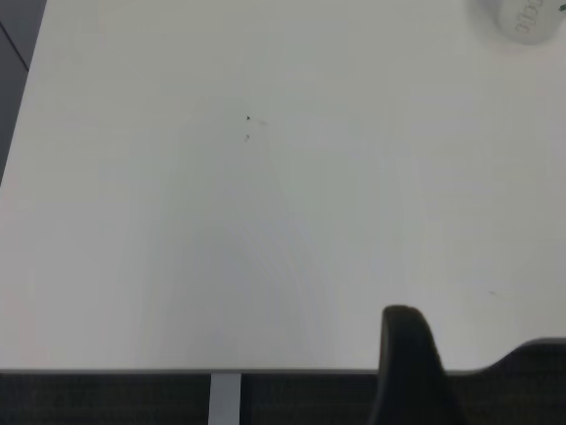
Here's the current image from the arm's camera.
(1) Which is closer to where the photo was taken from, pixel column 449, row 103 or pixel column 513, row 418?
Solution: Pixel column 449, row 103
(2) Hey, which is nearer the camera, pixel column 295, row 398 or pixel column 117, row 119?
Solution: Pixel column 117, row 119
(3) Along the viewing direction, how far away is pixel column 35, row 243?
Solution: 51.9cm
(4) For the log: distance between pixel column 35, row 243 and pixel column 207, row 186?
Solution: 15.3cm
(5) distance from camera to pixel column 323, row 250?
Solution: 50.5cm
